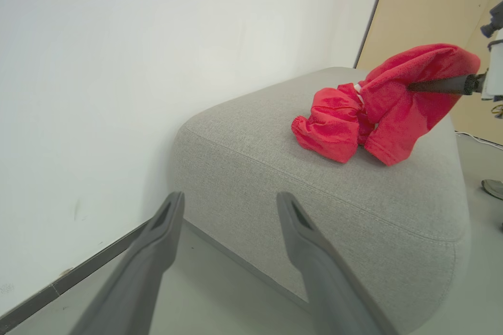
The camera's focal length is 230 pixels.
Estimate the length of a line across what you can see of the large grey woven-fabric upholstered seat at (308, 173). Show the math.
Actual size ≈ 49.1 cm
Edges: (193, 116), (468, 253)
Size in the image = √((468 - 193)² + (253 - 116)²) = 307 px
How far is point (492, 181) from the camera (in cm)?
93.6
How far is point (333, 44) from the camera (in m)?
1.08
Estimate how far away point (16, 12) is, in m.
0.25
